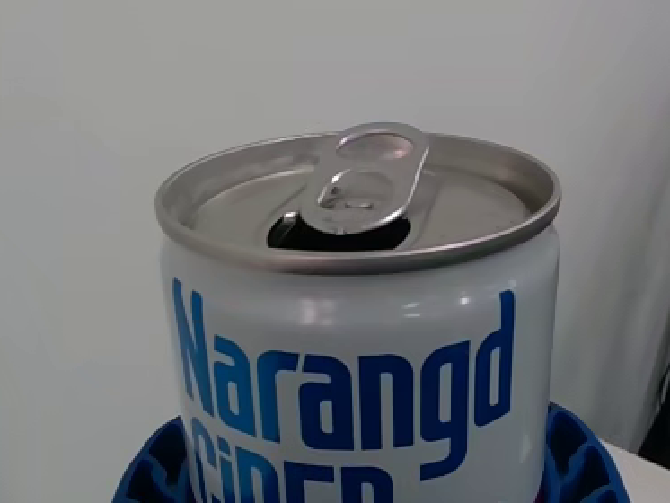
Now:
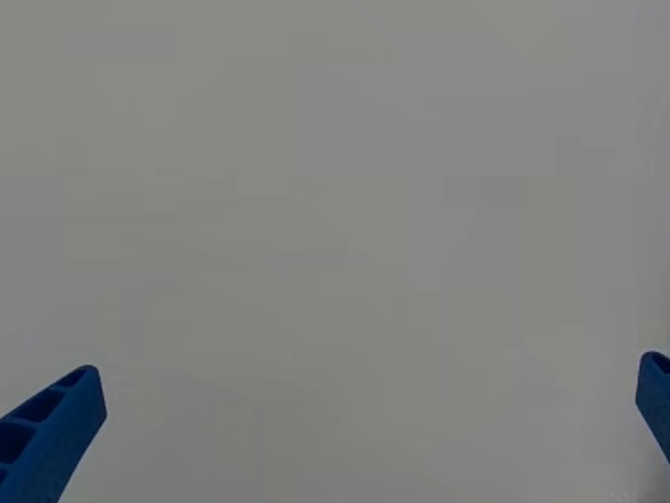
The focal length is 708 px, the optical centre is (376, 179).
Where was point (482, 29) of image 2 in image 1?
[393, 49]
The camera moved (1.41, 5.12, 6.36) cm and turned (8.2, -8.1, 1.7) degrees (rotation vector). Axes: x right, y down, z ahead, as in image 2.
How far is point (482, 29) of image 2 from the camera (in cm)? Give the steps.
In image 1: (393, 49)
Lens distortion: small
Corrected for the turn = (393, 49) rotated by (-8.2, 8.1, -1.7) degrees = (491, 149)
Shift in y = 149 - 29 = 120 px
Pixels from centre = 149 - 179 = -30 px
Depth = (focal length · move down - pixels from centre · move ahead) / shift = (708 · 5.12 - (-30) · 6.36) / 120 = (3624.96 - (-190.8)) / 120 = 3815.76 / 120 = 31.8 cm
